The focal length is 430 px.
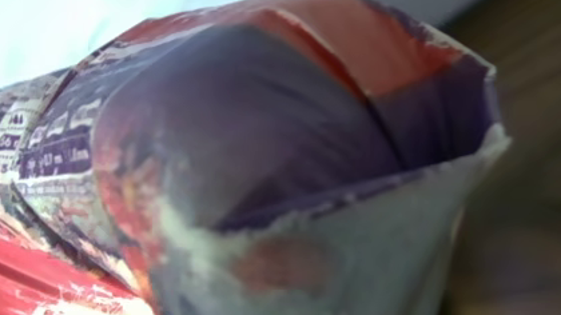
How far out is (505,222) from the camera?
7.25 inches

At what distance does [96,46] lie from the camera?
0.21 metres

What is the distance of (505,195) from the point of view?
188 millimetres

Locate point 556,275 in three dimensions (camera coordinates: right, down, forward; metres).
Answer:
(0.107, 0.046, 0.165)

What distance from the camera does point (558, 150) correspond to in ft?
0.59

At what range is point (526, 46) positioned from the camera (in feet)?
0.66

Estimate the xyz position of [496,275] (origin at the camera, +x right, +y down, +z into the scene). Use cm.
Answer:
(9.1, 5.0, 18.0)

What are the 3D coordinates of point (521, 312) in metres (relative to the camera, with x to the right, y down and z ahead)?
(0.096, 0.062, 0.169)

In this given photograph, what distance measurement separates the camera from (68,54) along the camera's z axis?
0.21 m

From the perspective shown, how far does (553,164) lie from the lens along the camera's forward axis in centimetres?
17.8

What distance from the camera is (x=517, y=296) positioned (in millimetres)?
172

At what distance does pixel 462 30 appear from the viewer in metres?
0.23
